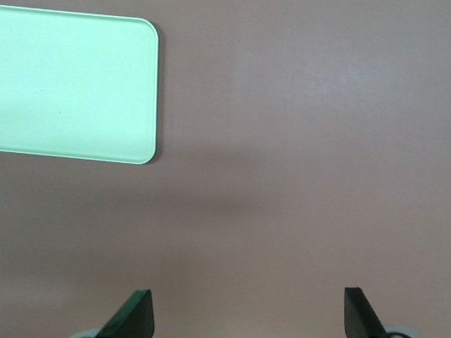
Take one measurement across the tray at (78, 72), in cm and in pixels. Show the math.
Physical span ≈ 26.8 cm
Opposite edges: (70, 156), (83, 13)
Span in the image = sqrt((83 - 70)^2 + (156 - 13)^2) = 144 px
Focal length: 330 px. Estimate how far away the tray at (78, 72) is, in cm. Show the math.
Depth = focal length * physical span / span in the image = 330 * 26.8 / 144 = 61.4 cm
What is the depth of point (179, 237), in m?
0.661
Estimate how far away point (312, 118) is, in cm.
60.4
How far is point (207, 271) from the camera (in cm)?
67.3
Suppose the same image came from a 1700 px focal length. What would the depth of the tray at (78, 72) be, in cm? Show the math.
Depth = focal length * physical span / span in the image = 1700 * 26.8 / 144 = 316.4 cm
